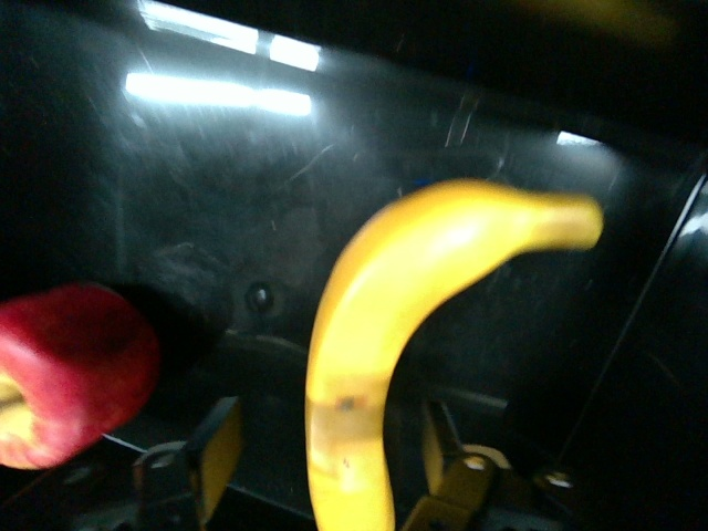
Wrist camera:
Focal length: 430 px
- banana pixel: 376,321
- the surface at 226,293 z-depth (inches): 7.9
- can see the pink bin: Nope
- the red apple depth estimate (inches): 6.0
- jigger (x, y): Jigger not visible
